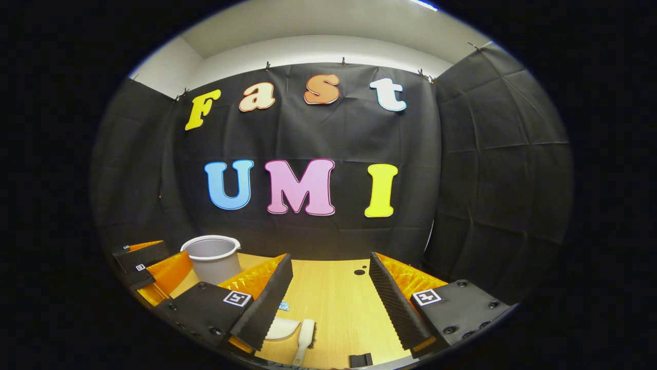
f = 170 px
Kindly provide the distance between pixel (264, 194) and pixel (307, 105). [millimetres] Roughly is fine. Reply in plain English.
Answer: roughly 590mm
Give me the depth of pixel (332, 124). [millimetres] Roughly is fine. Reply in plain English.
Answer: Somewhere near 794mm.
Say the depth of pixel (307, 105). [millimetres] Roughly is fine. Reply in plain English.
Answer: 779mm or so.
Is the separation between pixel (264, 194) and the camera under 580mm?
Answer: No
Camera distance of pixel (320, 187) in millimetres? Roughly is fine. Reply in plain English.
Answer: Pixel (320, 187) sits about 808mm away.
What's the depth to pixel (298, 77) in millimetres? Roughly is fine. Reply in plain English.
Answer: The camera is 765mm from pixel (298, 77).
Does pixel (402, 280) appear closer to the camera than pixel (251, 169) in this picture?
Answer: Yes
